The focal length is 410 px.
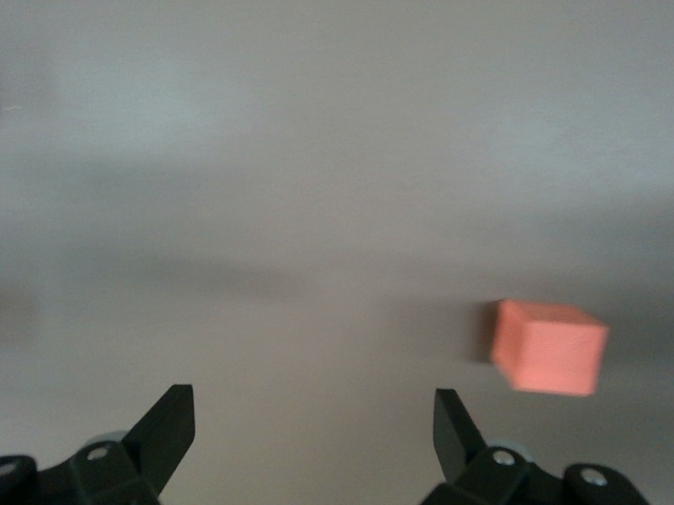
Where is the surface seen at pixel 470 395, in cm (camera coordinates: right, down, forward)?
(12.7, 13.6, 39.9)

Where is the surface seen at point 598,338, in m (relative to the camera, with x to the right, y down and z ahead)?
(0.202, 0.063, 0.316)

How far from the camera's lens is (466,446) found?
0.12 meters

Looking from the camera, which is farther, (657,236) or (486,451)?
(657,236)

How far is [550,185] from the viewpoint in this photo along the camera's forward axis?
1.156 feet

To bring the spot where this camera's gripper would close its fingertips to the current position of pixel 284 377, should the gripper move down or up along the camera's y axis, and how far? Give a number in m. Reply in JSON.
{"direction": "down", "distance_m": 0.057}

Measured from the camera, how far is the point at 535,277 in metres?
0.37

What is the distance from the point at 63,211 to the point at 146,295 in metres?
0.11

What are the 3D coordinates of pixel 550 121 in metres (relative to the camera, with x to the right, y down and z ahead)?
(0.177, -0.114, 0.341)

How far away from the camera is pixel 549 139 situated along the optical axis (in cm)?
34.4

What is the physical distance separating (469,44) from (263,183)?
208mm

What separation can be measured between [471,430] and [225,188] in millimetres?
309

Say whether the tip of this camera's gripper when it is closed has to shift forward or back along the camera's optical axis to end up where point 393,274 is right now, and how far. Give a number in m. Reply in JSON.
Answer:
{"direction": "forward", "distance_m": 0.213}

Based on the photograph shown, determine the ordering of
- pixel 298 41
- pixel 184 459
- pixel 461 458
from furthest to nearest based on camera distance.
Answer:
pixel 184 459 > pixel 298 41 > pixel 461 458

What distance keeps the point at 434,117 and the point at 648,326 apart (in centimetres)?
27.6

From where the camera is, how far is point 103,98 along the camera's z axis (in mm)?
358

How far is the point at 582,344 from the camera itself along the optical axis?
0.32 m

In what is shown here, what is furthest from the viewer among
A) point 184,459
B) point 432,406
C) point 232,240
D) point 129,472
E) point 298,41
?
point 184,459

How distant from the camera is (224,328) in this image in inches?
15.69

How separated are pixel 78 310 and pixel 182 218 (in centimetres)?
14.8

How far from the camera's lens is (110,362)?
16.30 inches

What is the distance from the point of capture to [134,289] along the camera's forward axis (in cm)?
39.5

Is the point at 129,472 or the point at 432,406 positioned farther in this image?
the point at 432,406

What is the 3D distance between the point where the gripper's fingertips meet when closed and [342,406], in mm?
261

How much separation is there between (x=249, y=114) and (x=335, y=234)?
129mm

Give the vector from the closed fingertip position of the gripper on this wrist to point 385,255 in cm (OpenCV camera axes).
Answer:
(5.2, -6.4, 21.0)

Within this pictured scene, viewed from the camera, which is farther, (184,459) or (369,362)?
(184,459)
